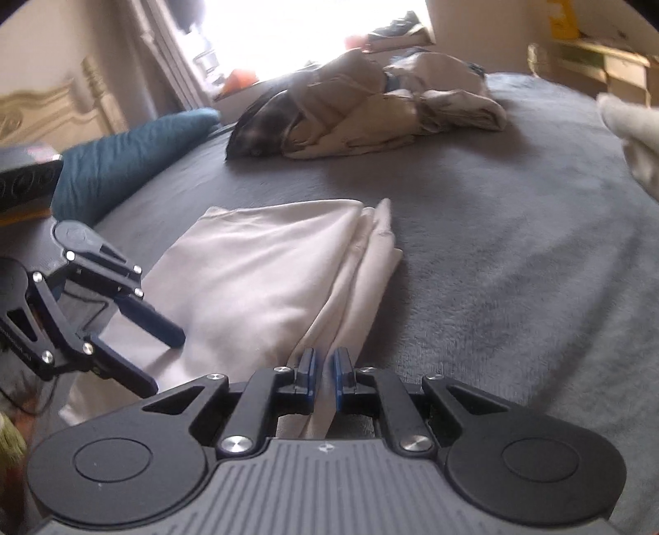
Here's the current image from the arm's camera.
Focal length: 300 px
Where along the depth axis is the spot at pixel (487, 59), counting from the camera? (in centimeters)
114 centimeters.
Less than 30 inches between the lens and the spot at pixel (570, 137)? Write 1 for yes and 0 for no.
1
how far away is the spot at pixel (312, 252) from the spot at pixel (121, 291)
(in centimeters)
14 centimeters.
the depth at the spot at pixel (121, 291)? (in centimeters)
19 centimeters.
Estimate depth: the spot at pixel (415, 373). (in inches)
6 inches.
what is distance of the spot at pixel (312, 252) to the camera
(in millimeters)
214 millimeters.
